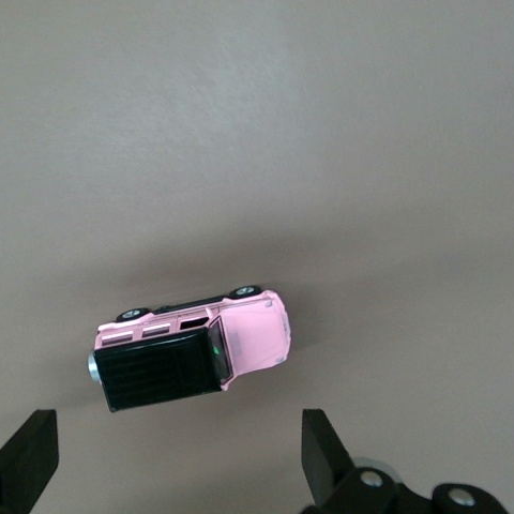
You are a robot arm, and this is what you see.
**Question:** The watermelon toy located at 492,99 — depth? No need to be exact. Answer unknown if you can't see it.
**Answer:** unknown

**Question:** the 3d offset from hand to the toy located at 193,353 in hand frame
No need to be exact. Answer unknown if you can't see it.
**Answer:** right 0.00m / up 0.00m / forward 0.08m

